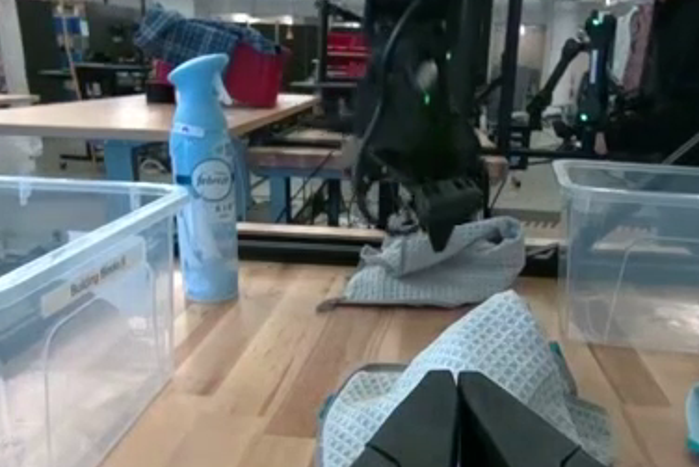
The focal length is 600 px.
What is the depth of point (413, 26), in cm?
48.6
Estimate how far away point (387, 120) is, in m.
0.48
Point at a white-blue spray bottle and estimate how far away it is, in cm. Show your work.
Location: (201, 144)
Edge pixels: (195, 57), (214, 300)
Size in pixels = √((214 − 195)² + (300 − 57)²) = 244 px
Physical size ≈ 24.0 cm
Distance from the camera = focal length × physical size ÷ size in pixels = 600 × 24.0 ÷ 244 = 59.0 cm
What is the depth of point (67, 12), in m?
4.32
